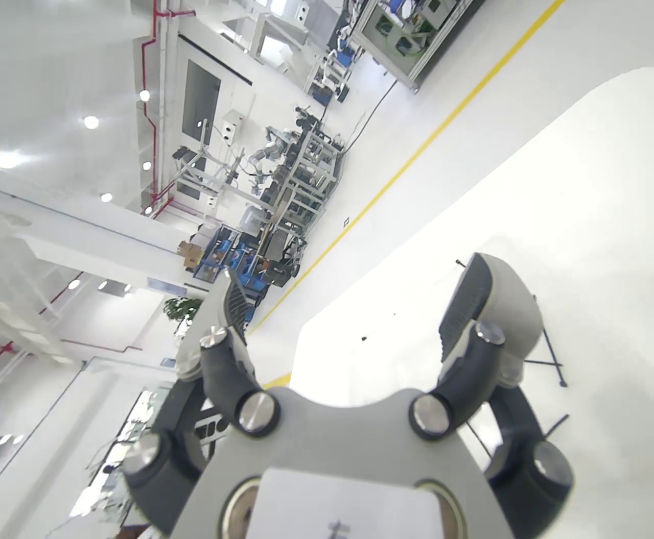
[request] Give an estimate of the distance between the spot at pixel [295, 119] and the spot at pixel [597, 208]. Report lengths in feet.
[reply] 24.3
[request] Give the depth of the spot at pixel [295, 119] relative to the camera. Report lengths in feet.
[reply] 21.1
[request] Determine whether the spot at pixel [597, 208] or the spot at pixel [200, 35] is closer to the camera.
[reply] spot at pixel [597, 208]
[request] Does the spot at pixel [587, 477] lie farther from the camera than the spot at pixel [229, 123]? True or false?
[reply] False
[request] Has the spot at pixel [257, 112] got more than 50 ft of space between it and the camera? True or false?
[reply] False
[request] Q: distance between the spot at pixel [587, 477] and the spot at pixel [229, 123], in feet?
[reply] 25.9
[request] Could you tell me how far apart the spot at pixel [257, 112] and the spot at pixel [90, 506] really are, in feet?
[reply] 29.7
[request] Range to the spot at pixel [90, 506], in feet?
[reply] 13.2
